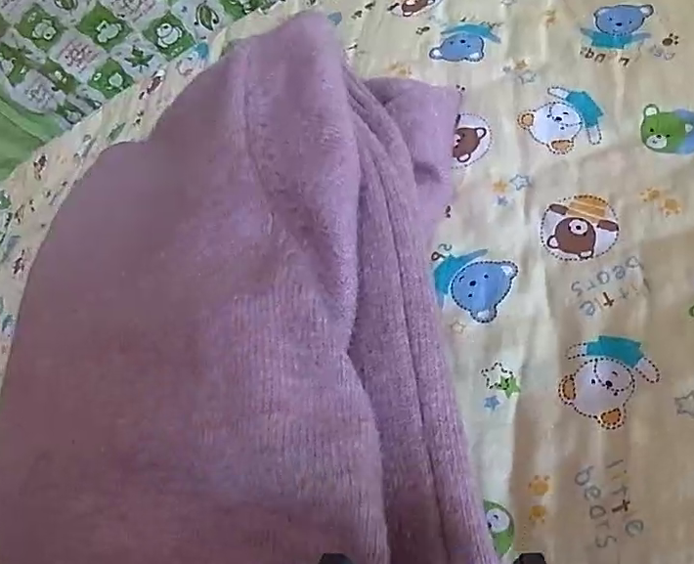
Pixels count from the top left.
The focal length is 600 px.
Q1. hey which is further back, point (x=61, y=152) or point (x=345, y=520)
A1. point (x=61, y=152)

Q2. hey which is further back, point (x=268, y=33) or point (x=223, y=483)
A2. point (x=268, y=33)

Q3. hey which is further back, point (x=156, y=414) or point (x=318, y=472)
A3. point (x=156, y=414)

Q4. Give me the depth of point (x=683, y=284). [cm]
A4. 17.7

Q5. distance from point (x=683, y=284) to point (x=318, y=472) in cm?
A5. 13.2

